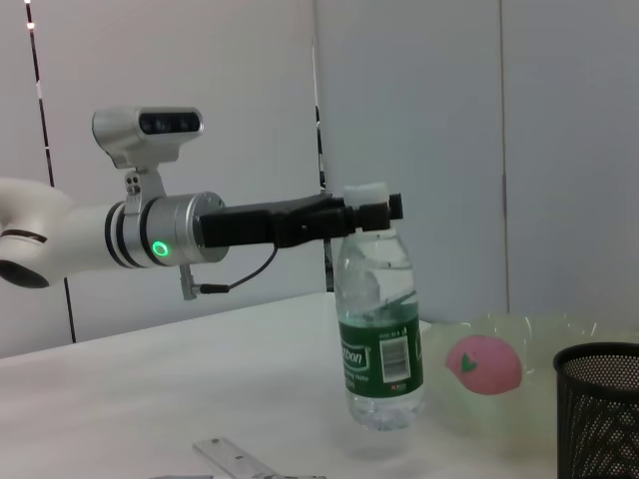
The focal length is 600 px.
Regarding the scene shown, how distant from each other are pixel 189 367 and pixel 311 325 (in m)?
0.198

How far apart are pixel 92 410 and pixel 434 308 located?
0.446 meters

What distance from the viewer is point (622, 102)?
0.548 metres

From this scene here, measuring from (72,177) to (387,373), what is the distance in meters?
0.590

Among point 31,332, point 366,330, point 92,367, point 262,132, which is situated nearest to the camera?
point 366,330

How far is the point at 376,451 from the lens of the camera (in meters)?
0.491

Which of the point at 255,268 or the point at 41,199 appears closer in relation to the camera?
the point at 41,199

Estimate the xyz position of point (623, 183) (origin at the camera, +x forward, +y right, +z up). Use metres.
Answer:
(0.560, 0.272, 0.053)

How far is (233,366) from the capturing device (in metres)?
0.707

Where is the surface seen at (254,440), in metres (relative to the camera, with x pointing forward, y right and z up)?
(0.526, -0.062, -0.173)

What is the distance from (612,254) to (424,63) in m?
0.335

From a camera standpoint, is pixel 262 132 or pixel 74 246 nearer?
pixel 74 246

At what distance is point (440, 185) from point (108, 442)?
1.586ft

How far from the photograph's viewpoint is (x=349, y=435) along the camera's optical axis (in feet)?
1.718

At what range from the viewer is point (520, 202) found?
0.668 m

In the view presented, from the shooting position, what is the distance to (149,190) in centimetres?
51.1

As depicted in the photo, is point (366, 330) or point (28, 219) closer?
point (366, 330)

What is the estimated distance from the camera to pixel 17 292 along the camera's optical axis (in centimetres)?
82.1

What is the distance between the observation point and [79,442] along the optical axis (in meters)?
0.544

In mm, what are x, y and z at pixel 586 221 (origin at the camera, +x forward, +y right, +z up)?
(600, 256, 20)

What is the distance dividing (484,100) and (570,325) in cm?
26.5

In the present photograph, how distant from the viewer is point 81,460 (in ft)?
1.680

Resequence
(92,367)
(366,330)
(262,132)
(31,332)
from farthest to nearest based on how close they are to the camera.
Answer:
(262,132) → (31,332) → (92,367) → (366,330)
